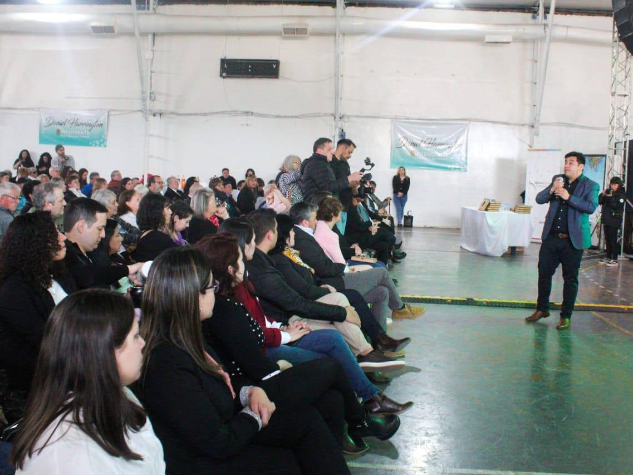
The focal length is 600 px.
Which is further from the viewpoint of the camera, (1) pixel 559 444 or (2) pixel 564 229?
(2) pixel 564 229

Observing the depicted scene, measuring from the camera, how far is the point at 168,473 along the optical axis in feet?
5.43

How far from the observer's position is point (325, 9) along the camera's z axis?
1294cm

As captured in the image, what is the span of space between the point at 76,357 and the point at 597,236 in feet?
39.6

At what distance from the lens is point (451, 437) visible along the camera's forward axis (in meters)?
2.71

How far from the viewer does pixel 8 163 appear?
13.2 meters

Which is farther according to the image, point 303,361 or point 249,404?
point 303,361

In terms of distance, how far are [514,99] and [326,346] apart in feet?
38.3

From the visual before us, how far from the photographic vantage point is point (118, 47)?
12.9m

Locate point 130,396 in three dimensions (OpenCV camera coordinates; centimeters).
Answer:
(-44, 37, 141)

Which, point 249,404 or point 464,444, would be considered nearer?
point 249,404

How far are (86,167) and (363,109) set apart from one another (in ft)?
20.3

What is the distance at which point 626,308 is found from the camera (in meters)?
5.53

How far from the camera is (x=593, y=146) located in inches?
512

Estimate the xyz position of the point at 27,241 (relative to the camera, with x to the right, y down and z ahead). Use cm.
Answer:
(-104, 1, 216)

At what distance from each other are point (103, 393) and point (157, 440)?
23 cm

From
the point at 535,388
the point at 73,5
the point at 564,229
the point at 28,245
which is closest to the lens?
the point at 28,245

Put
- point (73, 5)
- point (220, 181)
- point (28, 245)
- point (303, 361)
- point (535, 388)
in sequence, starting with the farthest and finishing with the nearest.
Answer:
point (73, 5)
point (220, 181)
point (535, 388)
point (303, 361)
point (28, 245)

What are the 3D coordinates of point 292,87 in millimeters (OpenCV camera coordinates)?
(-527, -3217, 12957)

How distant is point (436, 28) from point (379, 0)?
1.40 metres

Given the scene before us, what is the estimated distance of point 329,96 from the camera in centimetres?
1300

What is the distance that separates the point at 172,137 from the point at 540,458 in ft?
38.7

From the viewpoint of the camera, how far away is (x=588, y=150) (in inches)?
512
